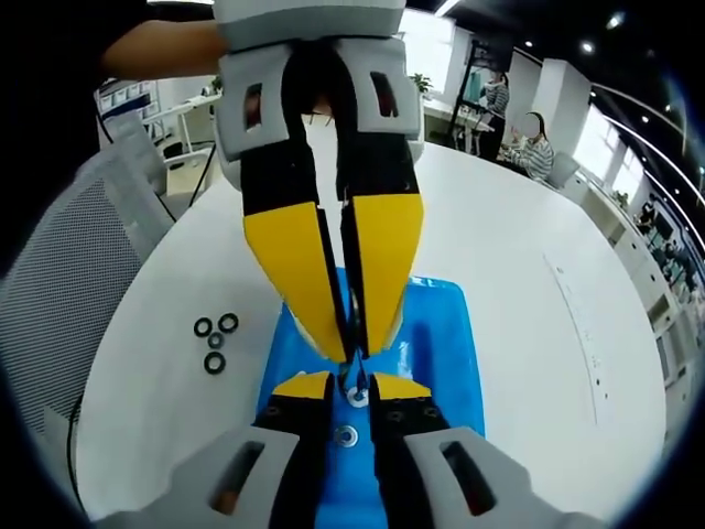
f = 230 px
1. Camera-to-point at <419, 271> range? Roughly is fine. Reply in plain English.
The point at <419, 271> appears at a camera distance of 24 cm.
2. The point at <379, 241> and the point at <423, 94>: distance? Roughly is fine. Reply in plain English.
Measured point to point, the point at <379, 241> and the point at <423, 94> are 319 cm apart.
3. Find the depth of the point at <517, 195>. Roughly is fine. Reply in plain English.
The point at <517, 195> appears at a camera distance of 45 cm.
4. Estimate how far from the lens the point at <423, 94> is. Roughly is fine. Reply in plain English.
Looking through the camera, the point at <423, 94> is about 221 cm away.
